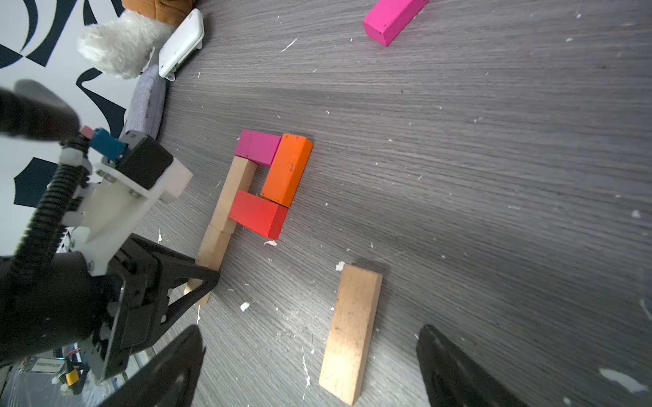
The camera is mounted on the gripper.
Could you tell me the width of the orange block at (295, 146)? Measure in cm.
3.1 cm.
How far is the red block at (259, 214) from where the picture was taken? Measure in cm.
21.1 cm.
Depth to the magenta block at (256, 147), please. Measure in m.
0.234 m.
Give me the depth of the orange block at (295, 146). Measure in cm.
20.6 cm.
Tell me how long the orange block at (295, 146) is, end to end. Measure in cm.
5.9 cm.
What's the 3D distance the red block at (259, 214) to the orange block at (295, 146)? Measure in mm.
67 mm.
